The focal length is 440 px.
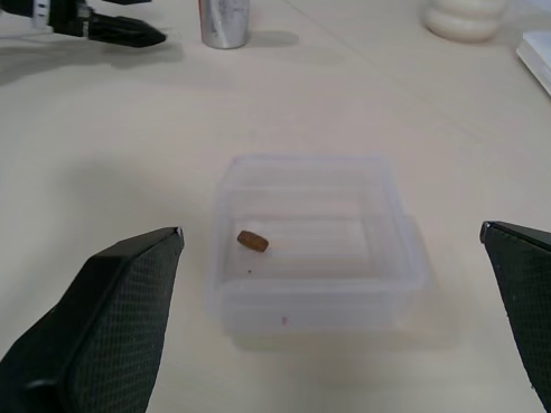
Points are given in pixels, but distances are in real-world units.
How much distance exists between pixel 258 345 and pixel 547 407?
15.1 cm

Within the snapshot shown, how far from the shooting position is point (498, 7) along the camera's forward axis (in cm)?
49.9

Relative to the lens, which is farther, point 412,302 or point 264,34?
point 264,34

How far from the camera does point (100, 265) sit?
7.5 cm

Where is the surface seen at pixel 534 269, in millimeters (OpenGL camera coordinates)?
(48, -12, -79)

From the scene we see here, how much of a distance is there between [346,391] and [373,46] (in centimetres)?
41.3

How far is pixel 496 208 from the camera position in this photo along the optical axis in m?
0.288

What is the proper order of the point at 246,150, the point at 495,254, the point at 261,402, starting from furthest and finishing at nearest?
the point at 246,150 → the point at 261,402 → the point at 495,254

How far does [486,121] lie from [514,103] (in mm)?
55

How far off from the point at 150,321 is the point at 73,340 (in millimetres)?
23

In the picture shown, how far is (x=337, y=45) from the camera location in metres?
0.498

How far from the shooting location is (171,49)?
0.466 metres

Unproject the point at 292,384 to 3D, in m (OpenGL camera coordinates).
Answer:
(0.008, -0.080, -0.198)

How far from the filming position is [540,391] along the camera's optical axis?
0.077 meters

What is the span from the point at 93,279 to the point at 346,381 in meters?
0.157

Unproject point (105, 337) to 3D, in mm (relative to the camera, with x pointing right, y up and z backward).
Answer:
(-24, -19, -65)

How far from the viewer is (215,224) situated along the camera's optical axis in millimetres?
274

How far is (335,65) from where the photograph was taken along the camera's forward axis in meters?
0.457

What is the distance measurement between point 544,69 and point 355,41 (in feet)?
0.671

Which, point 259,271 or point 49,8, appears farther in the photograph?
point 49,8

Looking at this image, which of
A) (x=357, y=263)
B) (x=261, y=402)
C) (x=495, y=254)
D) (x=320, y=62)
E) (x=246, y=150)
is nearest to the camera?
(x=495, y=254)

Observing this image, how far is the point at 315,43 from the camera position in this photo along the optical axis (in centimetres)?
50.1

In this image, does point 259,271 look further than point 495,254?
Yes
